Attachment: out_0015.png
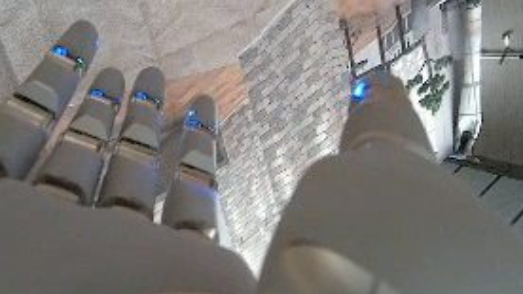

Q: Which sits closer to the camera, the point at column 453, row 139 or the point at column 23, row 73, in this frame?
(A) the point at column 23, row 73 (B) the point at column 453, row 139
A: (A)
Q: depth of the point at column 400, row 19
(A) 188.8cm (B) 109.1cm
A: (B)
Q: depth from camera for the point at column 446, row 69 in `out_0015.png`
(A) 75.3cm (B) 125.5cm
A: (B)
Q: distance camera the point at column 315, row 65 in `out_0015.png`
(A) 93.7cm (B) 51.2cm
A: (A)
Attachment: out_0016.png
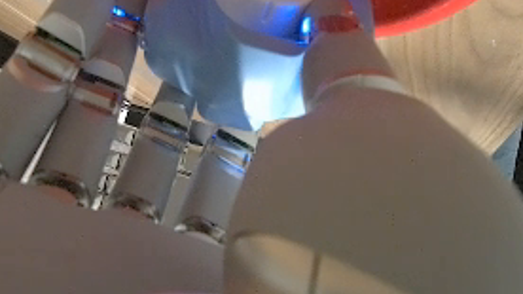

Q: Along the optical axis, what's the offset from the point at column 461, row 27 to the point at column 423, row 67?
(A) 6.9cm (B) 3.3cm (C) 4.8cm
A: (A)
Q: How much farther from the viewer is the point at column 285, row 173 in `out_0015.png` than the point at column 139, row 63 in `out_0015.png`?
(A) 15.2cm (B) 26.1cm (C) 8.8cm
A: (B)
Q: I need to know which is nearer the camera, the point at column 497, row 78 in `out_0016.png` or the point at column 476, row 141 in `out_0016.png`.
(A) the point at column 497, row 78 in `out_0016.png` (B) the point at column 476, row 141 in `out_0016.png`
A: (A)
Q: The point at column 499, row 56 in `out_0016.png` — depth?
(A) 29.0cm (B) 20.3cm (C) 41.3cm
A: (A)
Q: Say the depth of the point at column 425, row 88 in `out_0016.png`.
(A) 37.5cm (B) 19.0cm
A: (A)
